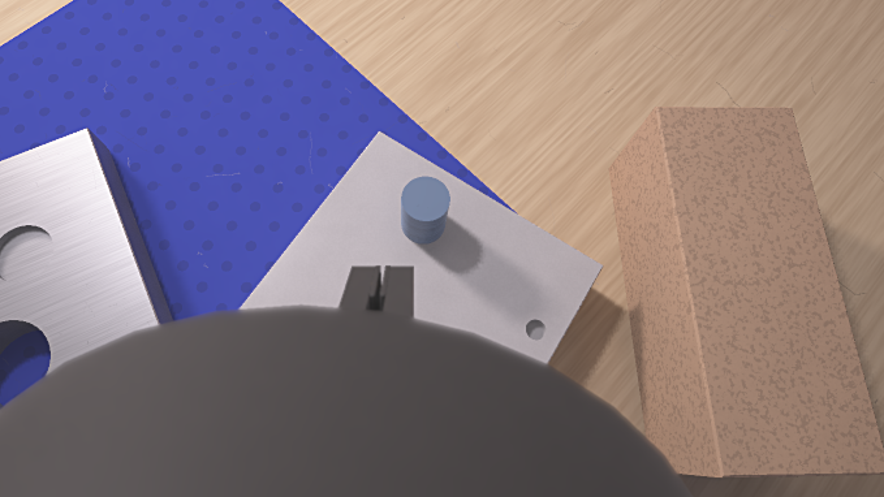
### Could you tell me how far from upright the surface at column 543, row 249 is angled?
90°

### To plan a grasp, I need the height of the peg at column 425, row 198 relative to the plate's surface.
2.6cm

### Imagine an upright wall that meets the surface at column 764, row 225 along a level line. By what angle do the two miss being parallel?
90°

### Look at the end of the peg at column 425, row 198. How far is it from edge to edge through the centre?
1.9cm

